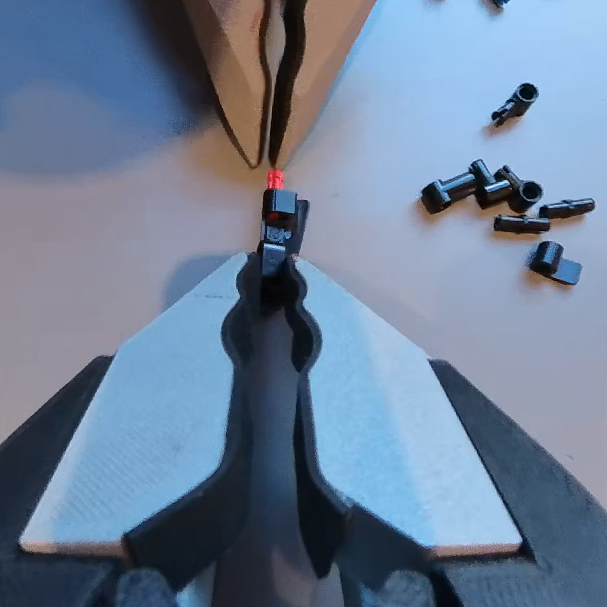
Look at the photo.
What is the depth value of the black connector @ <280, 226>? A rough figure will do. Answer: Around 16 cm
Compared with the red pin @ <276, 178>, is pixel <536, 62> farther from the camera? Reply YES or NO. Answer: YES
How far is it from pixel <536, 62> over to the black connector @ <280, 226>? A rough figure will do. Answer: Around 11 cm
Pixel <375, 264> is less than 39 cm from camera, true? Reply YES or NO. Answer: YES
